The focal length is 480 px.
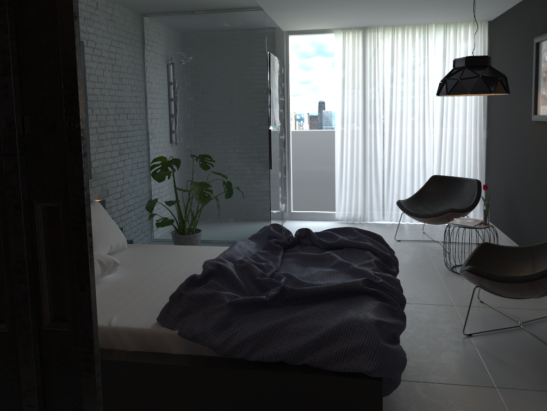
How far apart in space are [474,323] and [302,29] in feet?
13.2

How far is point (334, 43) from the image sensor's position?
19.5 ft

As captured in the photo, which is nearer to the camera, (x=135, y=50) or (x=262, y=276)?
(x=262, y=276)

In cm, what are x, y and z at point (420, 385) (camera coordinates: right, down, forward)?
(78, 95, 264)

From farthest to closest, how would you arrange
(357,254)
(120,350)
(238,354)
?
(357,254) → (120,350) → (238,354)

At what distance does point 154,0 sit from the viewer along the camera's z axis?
14.8 feet

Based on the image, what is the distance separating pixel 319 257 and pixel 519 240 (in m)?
2.78

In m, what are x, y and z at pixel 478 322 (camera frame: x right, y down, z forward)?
(1.40, 0.79, 3.37)

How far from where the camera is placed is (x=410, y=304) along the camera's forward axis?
12.1 feet

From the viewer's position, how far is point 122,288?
9.46 feet

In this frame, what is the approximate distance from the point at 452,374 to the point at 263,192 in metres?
2.98

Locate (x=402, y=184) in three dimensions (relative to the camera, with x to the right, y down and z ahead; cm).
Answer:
(165, -27, 616)

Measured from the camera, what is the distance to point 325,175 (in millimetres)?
6411

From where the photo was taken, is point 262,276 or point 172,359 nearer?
point 172,359

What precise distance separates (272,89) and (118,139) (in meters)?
1.73

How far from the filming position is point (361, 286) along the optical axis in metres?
2.45

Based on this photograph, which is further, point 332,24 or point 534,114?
point 332,24

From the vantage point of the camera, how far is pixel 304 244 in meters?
3.34

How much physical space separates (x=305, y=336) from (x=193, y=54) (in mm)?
3825

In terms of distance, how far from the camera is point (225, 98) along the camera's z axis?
5.17m

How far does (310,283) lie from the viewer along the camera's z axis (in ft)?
8.58

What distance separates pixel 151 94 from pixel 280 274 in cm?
335

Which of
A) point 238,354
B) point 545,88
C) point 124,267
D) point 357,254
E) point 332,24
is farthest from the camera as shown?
point 332,24
